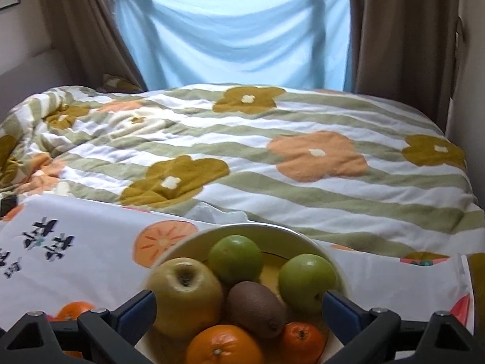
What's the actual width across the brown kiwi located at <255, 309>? Around 2.2in across.
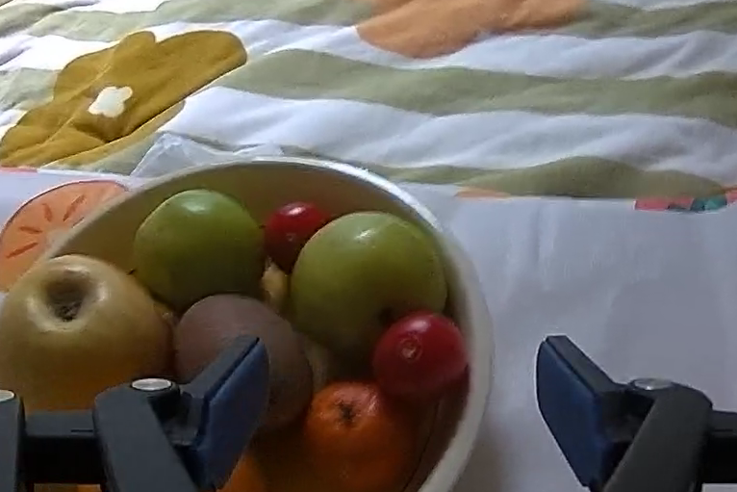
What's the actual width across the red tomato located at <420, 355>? Around 1.2in across.
